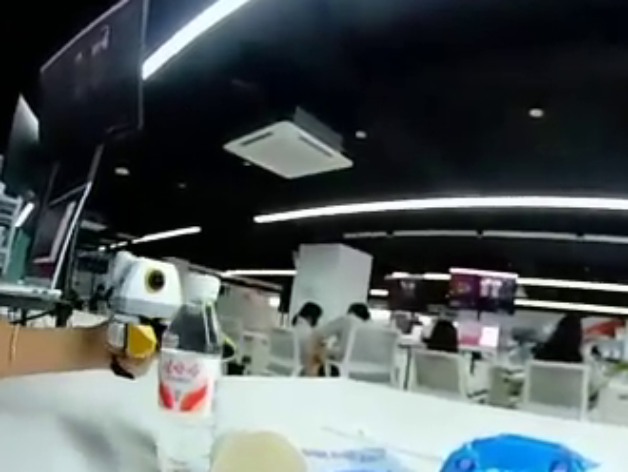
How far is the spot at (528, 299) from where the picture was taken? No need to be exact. The camera is 4.6 meters from the spot at (528, 299).
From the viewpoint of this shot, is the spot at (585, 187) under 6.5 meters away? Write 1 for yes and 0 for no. 1
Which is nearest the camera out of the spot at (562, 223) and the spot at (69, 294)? Should be the spot at (69, 294).
